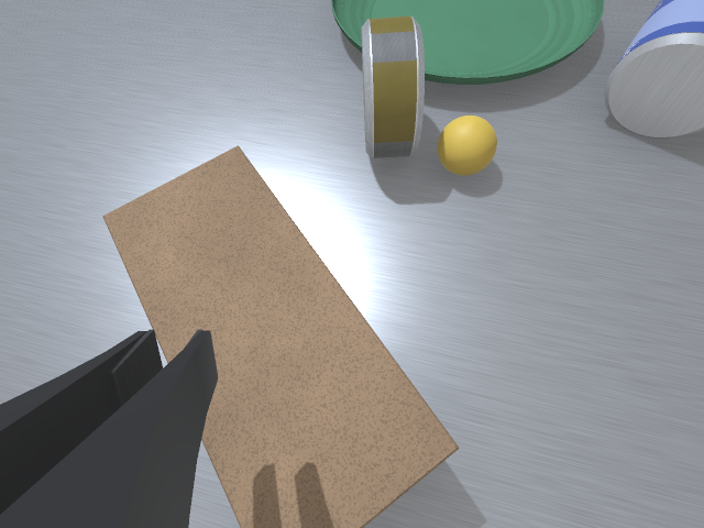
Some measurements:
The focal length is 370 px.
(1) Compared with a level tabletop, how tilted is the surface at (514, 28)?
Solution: roughly 0 deg
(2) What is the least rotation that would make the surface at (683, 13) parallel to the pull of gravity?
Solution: roughly 57 deg
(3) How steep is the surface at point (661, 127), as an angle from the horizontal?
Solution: roughly 90 deg
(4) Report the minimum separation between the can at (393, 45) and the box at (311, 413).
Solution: roughly 7 cm
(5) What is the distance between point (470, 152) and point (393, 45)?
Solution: roughly 8 cm
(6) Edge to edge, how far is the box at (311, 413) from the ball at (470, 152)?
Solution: roughly 12 cm
